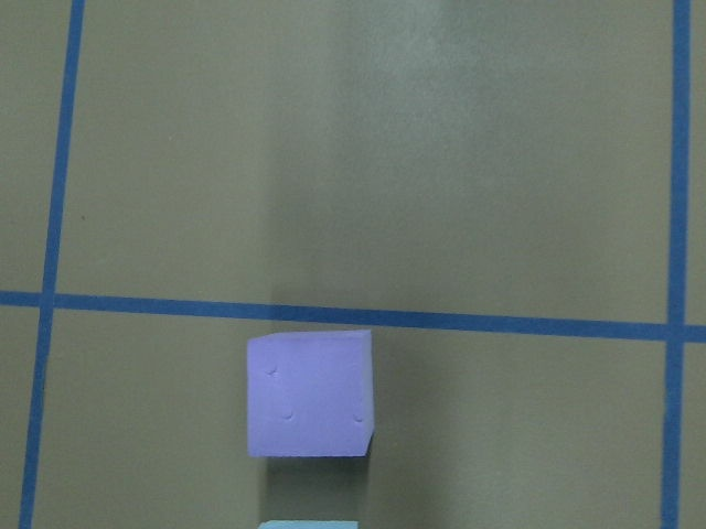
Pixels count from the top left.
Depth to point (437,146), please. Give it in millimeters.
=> 326
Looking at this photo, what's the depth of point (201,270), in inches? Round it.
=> 13
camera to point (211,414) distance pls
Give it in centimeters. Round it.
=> 33
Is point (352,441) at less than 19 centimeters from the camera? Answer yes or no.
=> No
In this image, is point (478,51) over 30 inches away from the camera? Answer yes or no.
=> No
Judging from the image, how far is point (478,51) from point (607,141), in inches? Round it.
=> 4
